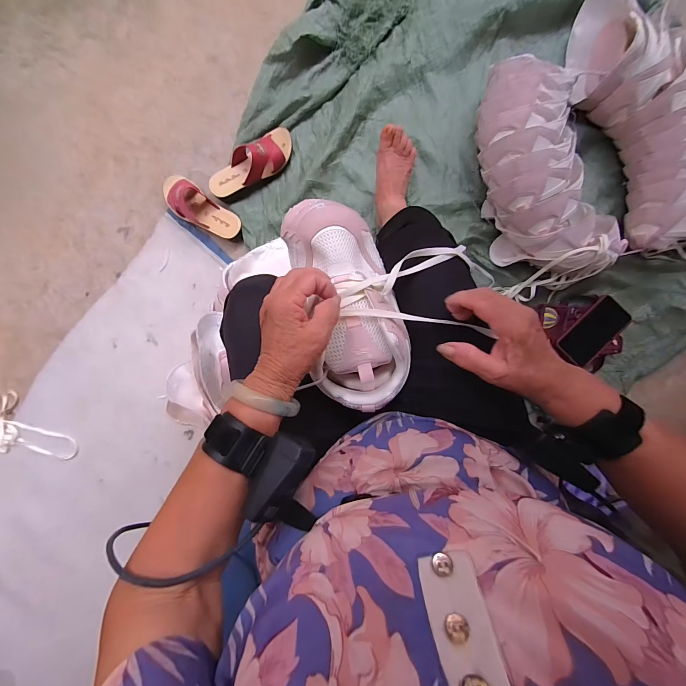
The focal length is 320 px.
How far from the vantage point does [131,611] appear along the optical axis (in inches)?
8.91

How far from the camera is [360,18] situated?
75.2cm

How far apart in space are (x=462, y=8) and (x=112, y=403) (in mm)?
1282

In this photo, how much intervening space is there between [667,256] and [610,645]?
891 millimetres

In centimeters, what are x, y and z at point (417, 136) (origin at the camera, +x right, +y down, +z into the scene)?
(18.0, -49.9, 77.8)

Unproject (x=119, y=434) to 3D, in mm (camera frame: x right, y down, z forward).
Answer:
(-565, 231, 810)

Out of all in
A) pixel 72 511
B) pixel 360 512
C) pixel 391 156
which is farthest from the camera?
pixel 72 511

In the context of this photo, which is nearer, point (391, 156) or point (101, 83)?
point (391, 156)

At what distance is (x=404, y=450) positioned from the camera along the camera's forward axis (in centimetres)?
32.4

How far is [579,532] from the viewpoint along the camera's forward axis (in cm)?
20.8

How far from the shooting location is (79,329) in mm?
814

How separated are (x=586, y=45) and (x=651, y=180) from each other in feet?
1.09

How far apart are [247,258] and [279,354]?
1.552 ft

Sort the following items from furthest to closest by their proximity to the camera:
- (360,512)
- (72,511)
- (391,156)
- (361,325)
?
(72,511), (391,156), (361,325), (360,512)

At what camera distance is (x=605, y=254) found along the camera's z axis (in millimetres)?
625

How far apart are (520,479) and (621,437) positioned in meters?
0.09

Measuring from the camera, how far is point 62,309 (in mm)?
818

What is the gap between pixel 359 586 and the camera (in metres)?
0.20

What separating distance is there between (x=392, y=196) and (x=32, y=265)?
3.025 feet

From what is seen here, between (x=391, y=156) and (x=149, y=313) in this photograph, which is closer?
(x=391, y=156)

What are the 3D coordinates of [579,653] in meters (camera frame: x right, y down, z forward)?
(0.115, 0.151, 0.156)

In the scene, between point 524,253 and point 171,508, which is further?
point 524,253

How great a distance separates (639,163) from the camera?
0.67m
